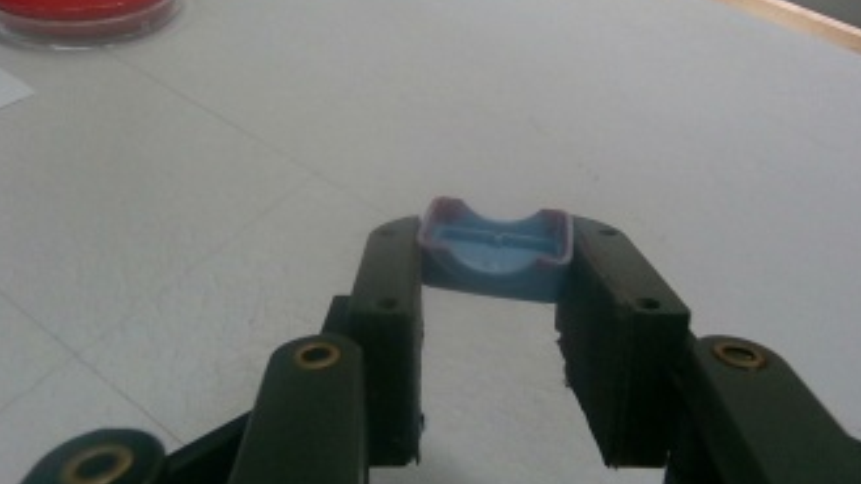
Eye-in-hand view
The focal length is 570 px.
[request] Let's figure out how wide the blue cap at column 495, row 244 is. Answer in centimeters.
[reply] 1.1 centimeters or so.
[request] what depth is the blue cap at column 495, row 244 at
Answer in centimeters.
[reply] Maybe 8.3 centimeters.
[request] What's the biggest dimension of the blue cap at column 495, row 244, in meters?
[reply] around 0.022 meters
